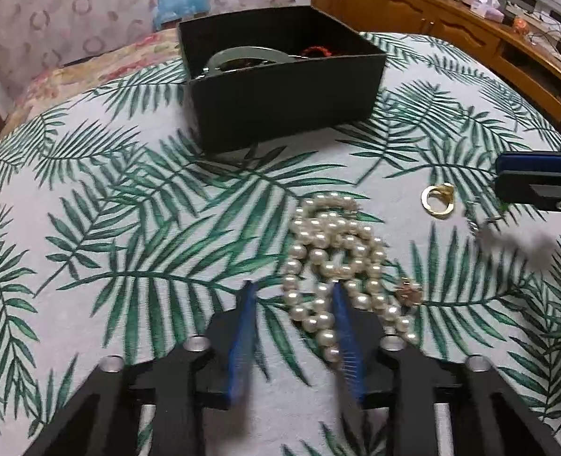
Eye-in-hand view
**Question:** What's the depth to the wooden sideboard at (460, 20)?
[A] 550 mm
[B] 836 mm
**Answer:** B

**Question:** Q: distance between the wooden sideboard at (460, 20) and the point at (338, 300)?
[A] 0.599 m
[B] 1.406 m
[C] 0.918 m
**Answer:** B

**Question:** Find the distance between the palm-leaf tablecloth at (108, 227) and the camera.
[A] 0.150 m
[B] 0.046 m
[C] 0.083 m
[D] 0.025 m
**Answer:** A

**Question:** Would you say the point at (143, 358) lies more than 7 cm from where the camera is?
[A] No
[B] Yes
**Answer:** B

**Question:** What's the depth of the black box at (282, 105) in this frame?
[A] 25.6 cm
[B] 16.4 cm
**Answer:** B

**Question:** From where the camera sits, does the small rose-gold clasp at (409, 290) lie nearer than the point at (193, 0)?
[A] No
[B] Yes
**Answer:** B

